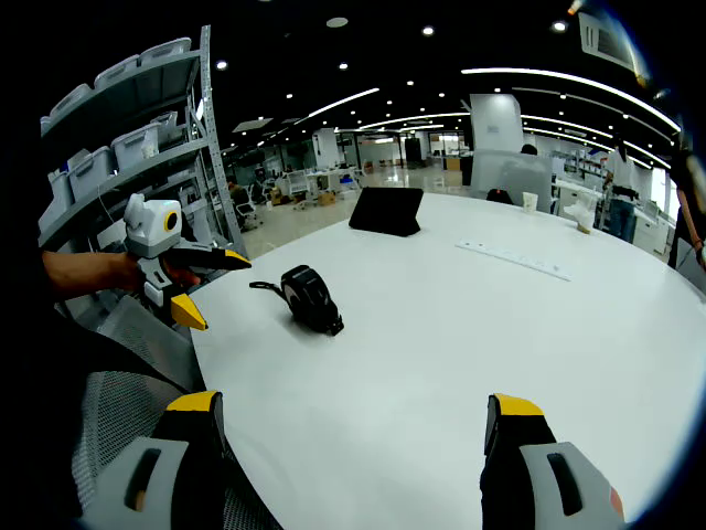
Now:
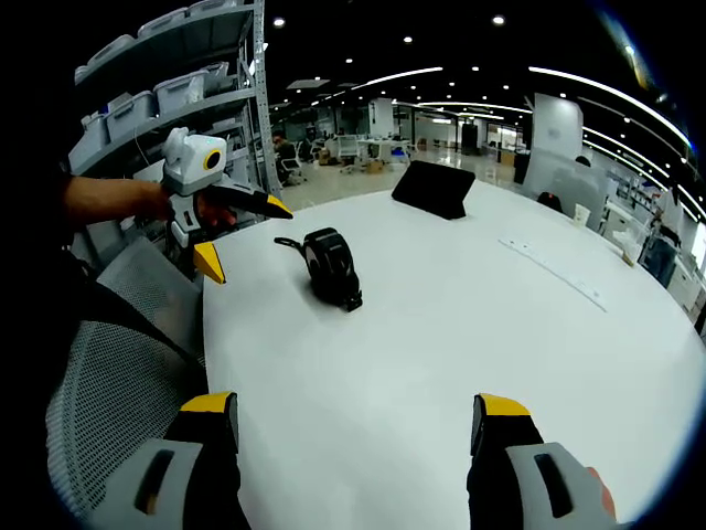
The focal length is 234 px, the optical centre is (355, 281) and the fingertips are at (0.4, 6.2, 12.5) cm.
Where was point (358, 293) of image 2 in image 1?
[339, 317]
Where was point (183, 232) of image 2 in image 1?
[157, 289]
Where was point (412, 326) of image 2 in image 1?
[392, 337]
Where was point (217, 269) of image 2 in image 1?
[198, 317]
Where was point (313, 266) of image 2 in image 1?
[294, 301]
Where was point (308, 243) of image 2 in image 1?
[285, 281]
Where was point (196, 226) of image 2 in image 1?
[168, 283]
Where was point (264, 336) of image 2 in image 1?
[259, 369]
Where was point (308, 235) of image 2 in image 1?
[284, 275]
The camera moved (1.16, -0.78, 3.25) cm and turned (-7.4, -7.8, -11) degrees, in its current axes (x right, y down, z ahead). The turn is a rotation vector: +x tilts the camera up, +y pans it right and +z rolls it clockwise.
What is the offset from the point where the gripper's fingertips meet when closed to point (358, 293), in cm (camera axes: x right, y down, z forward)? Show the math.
Same point in image 1: (339, 317)
Lens distortion: small
Without the rotation = (339, 317) rotated by (7.4, 7.8, 11) degrees = (367, 286)
Disparity in x = 367 - 358 = 9 px, too small to triangulate
Depth by eye ≈ 30.4 cm
Right of the camera = (x - centre x) · depth / focal length = (358 - 355) · 30.4 / 234 = 0.4 cm
Down from the camera = (y - centre y) · depth / focal length = (293 - 281) · 30.4 / 234 = 1.6 cm
Offset = (right, down, depth) - fingertips = (0.4, 1.6, 30.4) - (0.4, 6.2, 12.5) = (0.0, -4.6, 17.9) cm
Between the fingers? no
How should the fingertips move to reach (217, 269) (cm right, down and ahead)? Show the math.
Same point in image 1: (198, 317)
Lens distortion: too large to triangulate
Depth by eye ≈ 20.9 cm
Right of the camera ≈ -14.0 cm
Down from the camera ≈ -1.2 cm
Offset = (right, down, depth) - fingertips = (-14.0, -1.2, 20.9) - (0.4, 6.2, 12.5) = (-14.4, -7.4, 8.4) cm
Between the fingers? no
